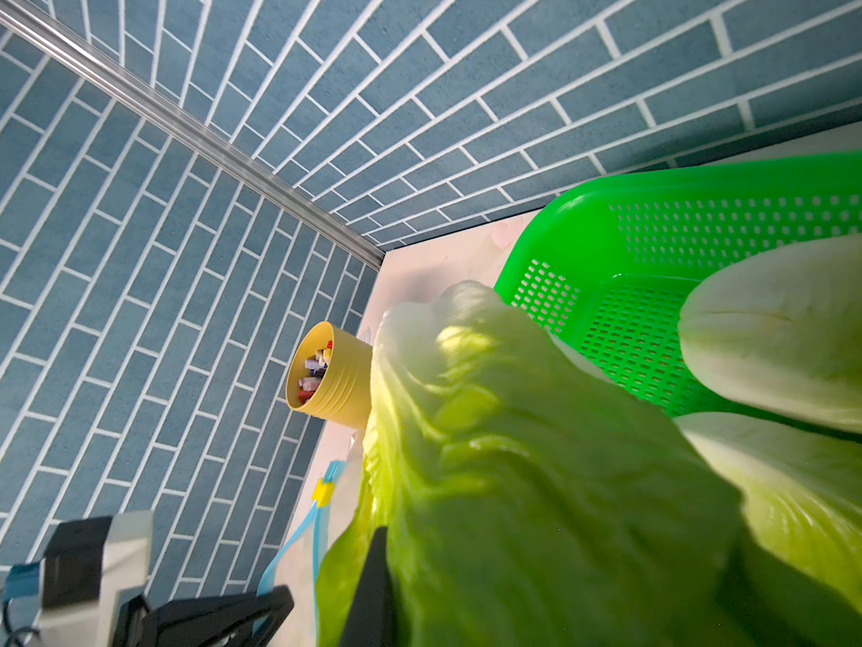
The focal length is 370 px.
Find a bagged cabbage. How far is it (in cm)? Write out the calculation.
Position in the image: (798, 327)
Edge pixels: (798, 244), (798, 418)
Size in pixels = 418 - 244 = 174 px
Physical size: about 9.3 cm
Depth = focal length * physical size / size in pixels = 370 * 9.3 / 174 = 19.8 cm
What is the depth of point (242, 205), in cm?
69.4
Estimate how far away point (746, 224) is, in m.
0.265
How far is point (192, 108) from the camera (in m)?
0.600
